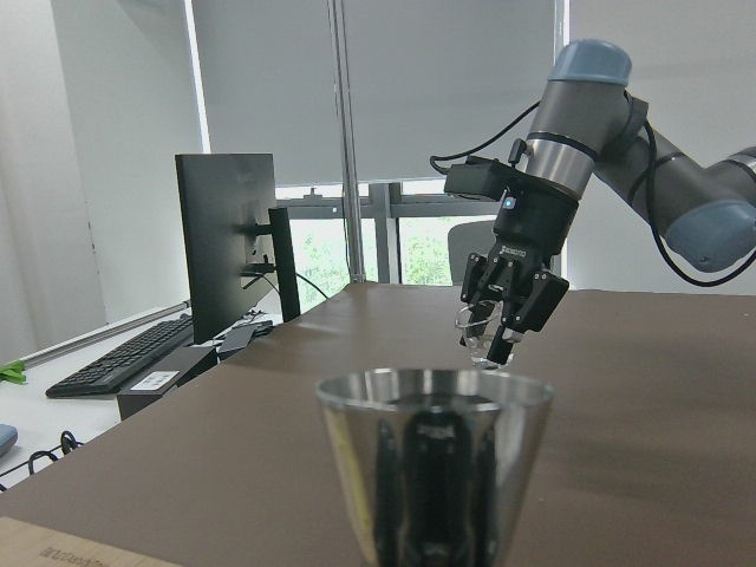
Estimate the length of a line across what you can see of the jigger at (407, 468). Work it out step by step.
Actual size ≈ 7.9 cm
Edges: (337, 468), (529, 468)
Size in the image = 529 - 337 = 192 px
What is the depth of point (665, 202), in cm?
58.5
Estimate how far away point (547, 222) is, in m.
0.553
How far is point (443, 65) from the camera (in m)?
2.408
